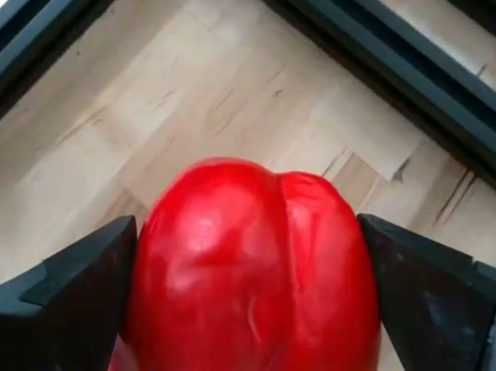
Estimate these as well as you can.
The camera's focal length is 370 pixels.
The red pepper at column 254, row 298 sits 2.8 centimeters from the gripper's fingertips.
